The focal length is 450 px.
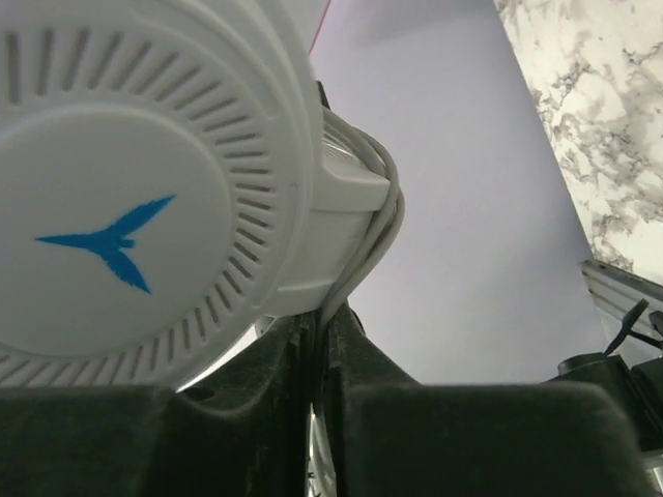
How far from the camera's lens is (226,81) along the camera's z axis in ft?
0.221

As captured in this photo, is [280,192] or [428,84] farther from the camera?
[428,84]

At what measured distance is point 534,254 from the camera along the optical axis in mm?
664

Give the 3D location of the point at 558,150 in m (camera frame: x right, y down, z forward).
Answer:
(0.288, -0.124, 0.563)

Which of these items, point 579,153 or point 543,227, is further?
point 543,227

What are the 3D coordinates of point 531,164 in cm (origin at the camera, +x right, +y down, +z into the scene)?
(29.0, -12.2, 64.5)

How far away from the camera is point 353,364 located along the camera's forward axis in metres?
0.088

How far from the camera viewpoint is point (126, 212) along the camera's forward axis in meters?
0.071

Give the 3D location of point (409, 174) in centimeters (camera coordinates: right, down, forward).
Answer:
(11.8, -11.1, 67.6)

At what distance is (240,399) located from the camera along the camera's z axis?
70 millimetres

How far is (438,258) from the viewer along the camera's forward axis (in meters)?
0.688

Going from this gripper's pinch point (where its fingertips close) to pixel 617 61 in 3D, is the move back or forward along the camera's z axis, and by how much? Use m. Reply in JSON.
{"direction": "forward", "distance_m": 0.205}

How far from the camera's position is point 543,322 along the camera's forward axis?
67.7 centimetres

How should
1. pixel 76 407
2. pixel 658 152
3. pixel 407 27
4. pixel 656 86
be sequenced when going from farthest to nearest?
pixel 407 27
pixel 658 152
pixel 656 86
pixel 76 407

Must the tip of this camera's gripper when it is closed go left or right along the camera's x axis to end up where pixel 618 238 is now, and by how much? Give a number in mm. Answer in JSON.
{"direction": "right", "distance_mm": 323}

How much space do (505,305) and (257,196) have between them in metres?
0.671

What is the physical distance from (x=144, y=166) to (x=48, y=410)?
4.5cm

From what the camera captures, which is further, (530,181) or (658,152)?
(530,181)

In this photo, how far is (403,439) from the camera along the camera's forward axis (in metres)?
0.032

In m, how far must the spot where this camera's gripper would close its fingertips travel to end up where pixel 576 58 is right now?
0.407

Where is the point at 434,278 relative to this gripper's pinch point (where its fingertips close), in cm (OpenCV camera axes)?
(16.3, 2.6, 54.5)

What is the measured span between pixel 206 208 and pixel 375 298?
650 mm

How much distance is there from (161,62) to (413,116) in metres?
0.639

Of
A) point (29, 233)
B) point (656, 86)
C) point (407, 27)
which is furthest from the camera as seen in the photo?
point (407, 27)

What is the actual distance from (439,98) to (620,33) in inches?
12.94

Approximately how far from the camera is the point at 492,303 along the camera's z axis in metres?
0.685

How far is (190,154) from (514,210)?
65.8cm
